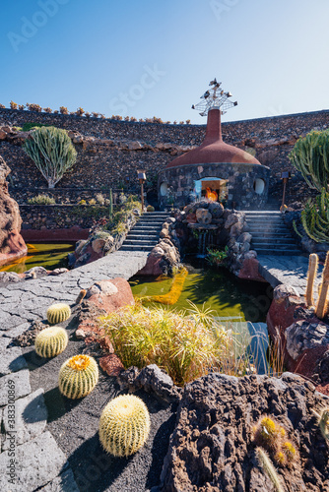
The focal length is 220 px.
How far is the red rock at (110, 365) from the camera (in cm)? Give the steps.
Endpoints: (103, 356), (117, 376)
Actual span ≈ 31.1 cm
Apparent span = √((117 - 103)² + (376 - 356)²) = 24 px
Distance from the camera = focal length · actual span / apparent span = 220 · 31.1 / 24 = 285.1 cm
